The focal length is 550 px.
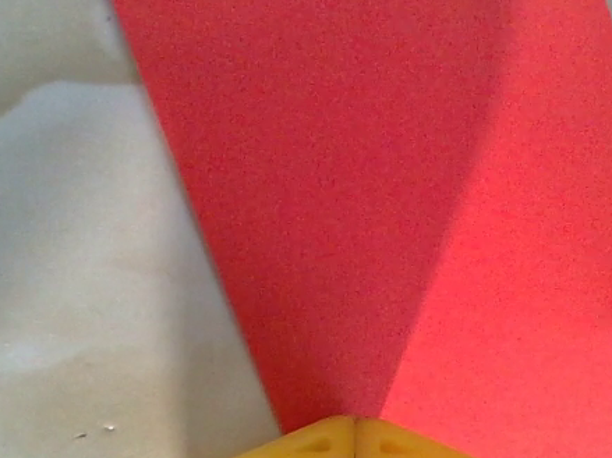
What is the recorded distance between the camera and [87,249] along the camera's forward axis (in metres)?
0.07

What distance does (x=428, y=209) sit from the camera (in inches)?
3.89

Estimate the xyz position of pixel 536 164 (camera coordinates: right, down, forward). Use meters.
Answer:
(0.048, -0.013, 0.111)

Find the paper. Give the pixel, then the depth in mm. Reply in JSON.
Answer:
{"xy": [388, 159], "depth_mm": 94}

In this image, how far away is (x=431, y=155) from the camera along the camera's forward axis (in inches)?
3.88

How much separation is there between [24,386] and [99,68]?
42mm

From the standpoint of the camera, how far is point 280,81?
0.09 m

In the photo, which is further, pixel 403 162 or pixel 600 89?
pixel 600 89

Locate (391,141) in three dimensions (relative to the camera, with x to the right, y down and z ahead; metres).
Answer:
(0.015, -0.015, 0.094)

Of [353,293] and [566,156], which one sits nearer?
[353,293]

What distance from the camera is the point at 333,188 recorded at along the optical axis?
0.294ft

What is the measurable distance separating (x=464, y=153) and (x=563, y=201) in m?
0.03

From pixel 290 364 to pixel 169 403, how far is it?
0.02 meters

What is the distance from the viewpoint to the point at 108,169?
0.245ft

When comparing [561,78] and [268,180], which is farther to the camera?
[561,78]

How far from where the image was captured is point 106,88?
0.07 m

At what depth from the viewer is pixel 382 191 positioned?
94 millimetres

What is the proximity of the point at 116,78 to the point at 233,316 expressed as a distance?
0.121 ft
